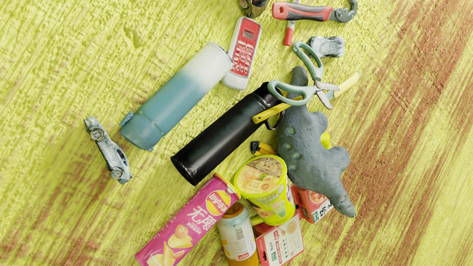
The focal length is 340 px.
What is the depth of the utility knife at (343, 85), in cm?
78.4
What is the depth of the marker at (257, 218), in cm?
76.5
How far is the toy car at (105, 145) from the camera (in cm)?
53.7
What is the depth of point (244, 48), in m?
0.642
